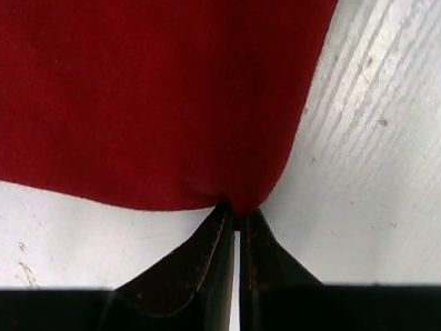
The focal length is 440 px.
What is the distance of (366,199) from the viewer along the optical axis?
5.64 inches

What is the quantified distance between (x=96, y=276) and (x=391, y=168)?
11.5 centimetres

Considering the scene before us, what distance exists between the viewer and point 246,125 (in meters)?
0.132

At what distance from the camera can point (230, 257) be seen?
0.096m

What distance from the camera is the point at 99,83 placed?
0.130 m

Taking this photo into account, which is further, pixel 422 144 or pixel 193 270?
pixel 422 144

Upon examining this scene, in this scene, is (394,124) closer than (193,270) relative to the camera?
No

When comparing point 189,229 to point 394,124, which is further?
point 189,229

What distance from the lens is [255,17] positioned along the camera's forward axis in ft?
0.381

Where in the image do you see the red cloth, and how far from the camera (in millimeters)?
(115, 34), 122 millimeters

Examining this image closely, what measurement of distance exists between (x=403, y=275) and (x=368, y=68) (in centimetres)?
8.1

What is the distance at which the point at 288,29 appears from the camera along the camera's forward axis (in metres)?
0.116

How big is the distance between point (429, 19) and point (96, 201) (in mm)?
119

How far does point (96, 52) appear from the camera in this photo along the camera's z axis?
12.5cm

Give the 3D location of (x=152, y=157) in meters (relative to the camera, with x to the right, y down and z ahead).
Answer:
(-0.021, -0.003, 0.139)

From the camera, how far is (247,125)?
0.132 metres

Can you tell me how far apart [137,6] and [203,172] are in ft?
0.175

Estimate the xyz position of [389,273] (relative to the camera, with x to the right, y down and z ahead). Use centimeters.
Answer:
(6.3, 4.0, 15.7)
